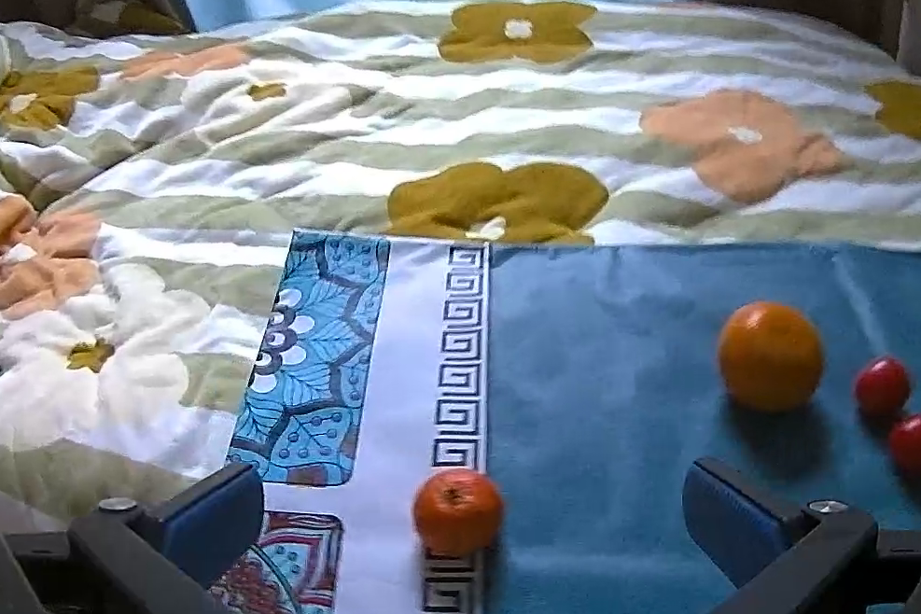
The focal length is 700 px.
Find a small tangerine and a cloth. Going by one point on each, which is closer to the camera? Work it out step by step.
Small tangerine: pixel (456, 511), depth ≈ 27.7 cm
Cloth: pixel (600, 337), depth ≈ 38.5 cm
Depths: 27.7 < 38.5
Closer: small tangerine
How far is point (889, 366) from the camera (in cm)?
32.4
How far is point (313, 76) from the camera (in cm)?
104.6
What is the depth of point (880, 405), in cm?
32.1
